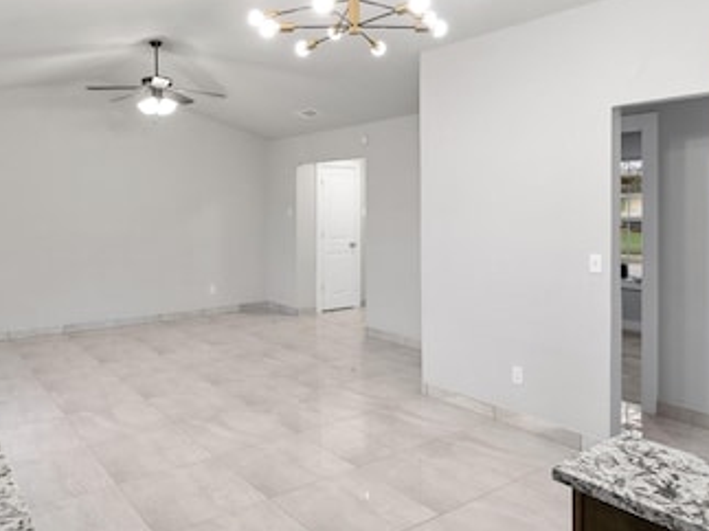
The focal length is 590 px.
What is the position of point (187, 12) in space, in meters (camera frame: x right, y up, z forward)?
(-1.17, 1.76, 3.85)

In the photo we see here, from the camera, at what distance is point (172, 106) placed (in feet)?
15.4

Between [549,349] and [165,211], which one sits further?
[165,211]

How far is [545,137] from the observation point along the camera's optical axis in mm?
3934

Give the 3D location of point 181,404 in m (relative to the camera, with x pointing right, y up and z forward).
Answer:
(-1.37, -1.07, 4.54)

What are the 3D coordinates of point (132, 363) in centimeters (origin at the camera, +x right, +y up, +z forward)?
(-218, -94, 561)

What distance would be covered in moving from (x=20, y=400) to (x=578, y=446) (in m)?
4.02

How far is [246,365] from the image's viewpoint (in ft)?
18.6

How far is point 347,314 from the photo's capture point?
825cm

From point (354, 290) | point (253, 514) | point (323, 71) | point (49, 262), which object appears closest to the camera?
point (253, 514)

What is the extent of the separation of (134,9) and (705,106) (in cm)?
384

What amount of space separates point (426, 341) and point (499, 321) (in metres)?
0.69

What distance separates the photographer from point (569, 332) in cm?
397

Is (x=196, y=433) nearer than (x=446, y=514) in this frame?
No

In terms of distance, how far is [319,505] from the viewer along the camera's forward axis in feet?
10.3

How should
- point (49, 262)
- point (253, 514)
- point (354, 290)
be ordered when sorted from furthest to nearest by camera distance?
point (354, 290) → point (49, 262) → point (253, 514)

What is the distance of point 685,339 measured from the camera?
4453 millimetres

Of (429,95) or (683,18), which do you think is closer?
(683,18)

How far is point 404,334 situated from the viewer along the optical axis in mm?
6662

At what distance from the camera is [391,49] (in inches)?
180

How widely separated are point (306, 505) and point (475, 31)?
320cm

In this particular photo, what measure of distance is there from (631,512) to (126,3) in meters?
3.76

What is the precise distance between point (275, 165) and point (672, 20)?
566 centimetres
